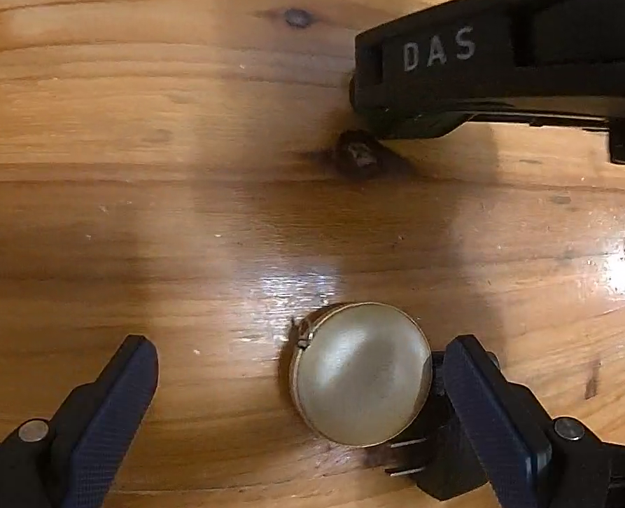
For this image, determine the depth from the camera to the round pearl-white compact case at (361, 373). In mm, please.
142mm
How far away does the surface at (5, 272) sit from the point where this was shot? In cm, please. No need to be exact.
13cm
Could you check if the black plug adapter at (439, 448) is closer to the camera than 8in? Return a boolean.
true
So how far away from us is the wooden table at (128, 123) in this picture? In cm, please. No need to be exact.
15cm
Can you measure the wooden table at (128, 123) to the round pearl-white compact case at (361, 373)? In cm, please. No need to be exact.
12cm
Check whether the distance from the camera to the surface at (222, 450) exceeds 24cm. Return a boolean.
false
